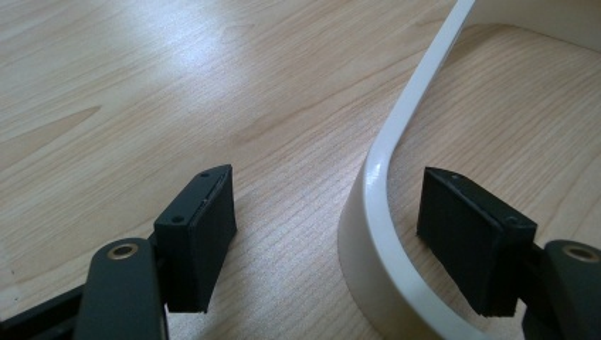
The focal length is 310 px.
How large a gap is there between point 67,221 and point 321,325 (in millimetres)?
93

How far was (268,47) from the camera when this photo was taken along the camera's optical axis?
152 millimetres

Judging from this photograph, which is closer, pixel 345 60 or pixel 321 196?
pixel 321 196

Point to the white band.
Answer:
[396,142]

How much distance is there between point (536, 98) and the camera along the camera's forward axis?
0.136 metres

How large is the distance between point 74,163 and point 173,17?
0.094 meters

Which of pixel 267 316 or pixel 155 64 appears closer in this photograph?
pixel 267 316

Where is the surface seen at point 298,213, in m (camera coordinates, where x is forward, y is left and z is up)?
(0.108, 0.000, -0.015)

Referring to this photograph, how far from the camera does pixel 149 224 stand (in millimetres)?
106

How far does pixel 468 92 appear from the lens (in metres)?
0.138

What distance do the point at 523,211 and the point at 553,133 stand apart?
4.3cm

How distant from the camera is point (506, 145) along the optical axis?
0.123 meters

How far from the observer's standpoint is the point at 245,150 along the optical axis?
12.1 centimetres

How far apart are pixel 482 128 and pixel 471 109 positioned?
0.033ft

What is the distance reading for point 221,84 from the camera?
0.457 feet

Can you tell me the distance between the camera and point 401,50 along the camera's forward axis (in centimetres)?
15.2

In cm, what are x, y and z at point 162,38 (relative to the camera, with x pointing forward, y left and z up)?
(15.5, 7.0, 6.6)

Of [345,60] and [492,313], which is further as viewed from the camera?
[345,60]
